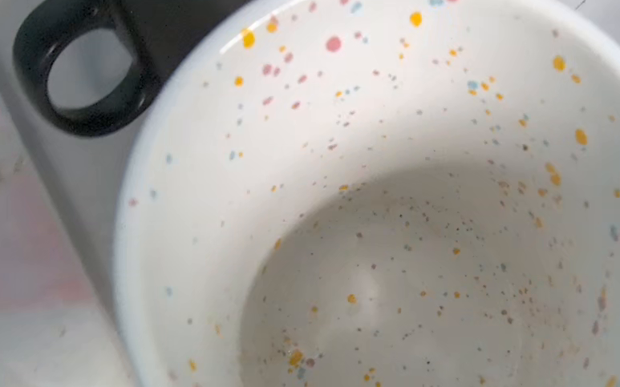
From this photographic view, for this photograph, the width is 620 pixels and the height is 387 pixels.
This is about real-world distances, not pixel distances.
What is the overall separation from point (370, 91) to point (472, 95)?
2.0 cm

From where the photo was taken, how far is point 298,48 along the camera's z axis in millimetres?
98

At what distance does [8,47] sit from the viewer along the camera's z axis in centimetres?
31.9

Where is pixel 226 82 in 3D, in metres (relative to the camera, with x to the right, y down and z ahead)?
(-0.012, -0.016, 0.095)

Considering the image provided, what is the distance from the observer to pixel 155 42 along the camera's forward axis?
23.0 centimetres

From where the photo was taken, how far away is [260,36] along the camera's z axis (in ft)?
0.31

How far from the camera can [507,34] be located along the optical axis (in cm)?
9.2

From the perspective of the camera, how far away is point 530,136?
102mm

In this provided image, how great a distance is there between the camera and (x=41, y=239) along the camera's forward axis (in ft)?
0.95

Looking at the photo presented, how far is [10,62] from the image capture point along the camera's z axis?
31.7cm

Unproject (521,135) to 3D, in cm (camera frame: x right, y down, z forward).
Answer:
(4.2, -1.0, 10.3)

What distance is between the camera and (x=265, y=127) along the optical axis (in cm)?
10.7

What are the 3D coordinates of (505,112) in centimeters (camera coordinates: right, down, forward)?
(3.8, -1.4, 10.3)
